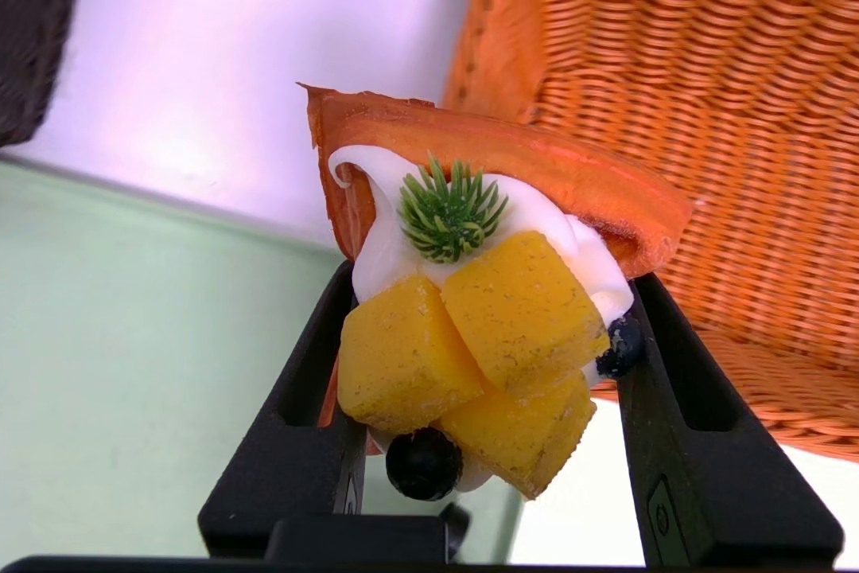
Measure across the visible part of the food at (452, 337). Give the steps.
Physical size ≈ 7.4 cm
Opposite edges: (414, 496), (505, 122)
Apparent size = √((505 − 414)² + (496 − 122)²) = 385 px
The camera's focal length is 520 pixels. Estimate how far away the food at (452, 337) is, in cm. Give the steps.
Distance from the camera = focal length × physical size / apparent size = 520 × 7.4 / 385 = 10.0 cm
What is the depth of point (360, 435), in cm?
9.2
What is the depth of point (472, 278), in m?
0.085
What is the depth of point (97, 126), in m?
0.297
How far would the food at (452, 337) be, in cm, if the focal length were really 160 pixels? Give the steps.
Distance from the camera = focal length × physical size / apparent size = 160 × 7.4 / 385 = 3.1 cm
